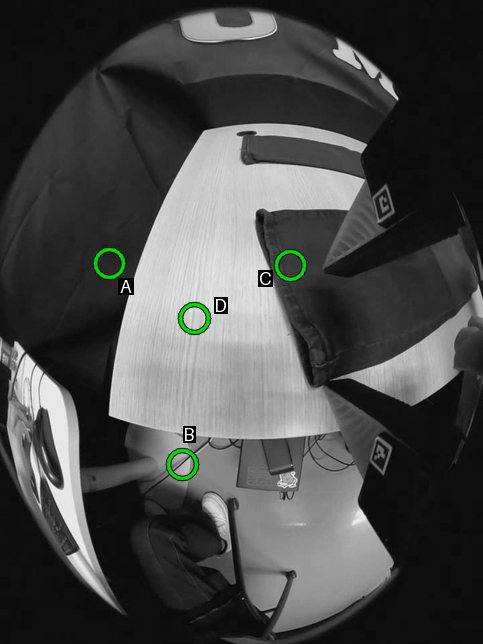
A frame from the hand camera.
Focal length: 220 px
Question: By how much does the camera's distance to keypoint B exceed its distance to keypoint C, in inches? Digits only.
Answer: 24.5

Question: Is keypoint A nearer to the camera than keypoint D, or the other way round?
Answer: keypoint D

